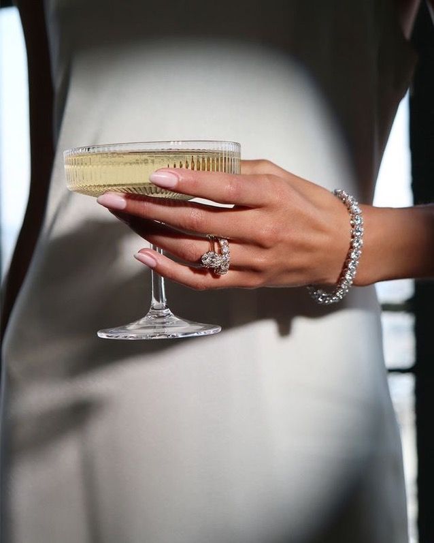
The cluster diamond ring at 217,257 measures 18 mm across.
Side to side, the width of the champagne glass at 135,181 is about 122 mm.
Along its longest axis, the diamond bracelet at 349,257 measures 72 mm.
